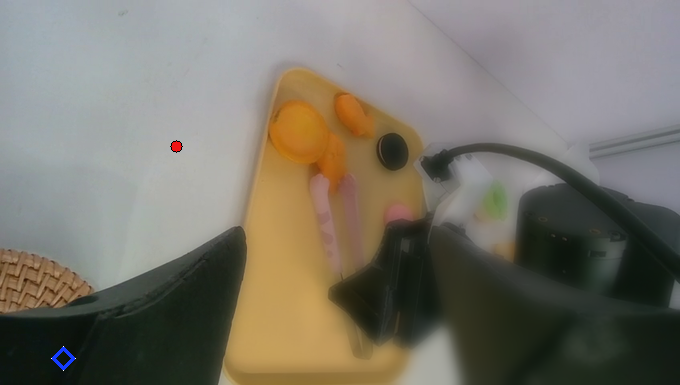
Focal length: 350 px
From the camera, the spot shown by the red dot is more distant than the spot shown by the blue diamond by 9.2 in.
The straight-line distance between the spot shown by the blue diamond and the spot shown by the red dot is 10.3 in.
